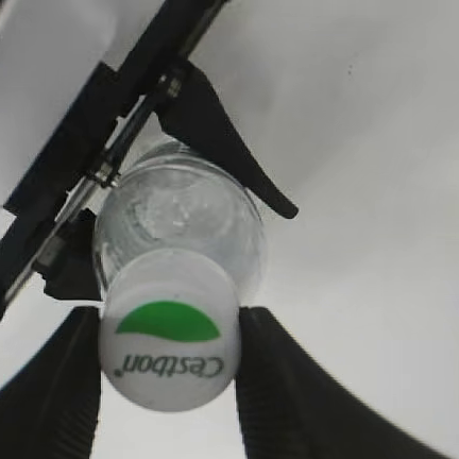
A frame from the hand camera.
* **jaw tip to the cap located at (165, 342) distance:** 0.5 inches
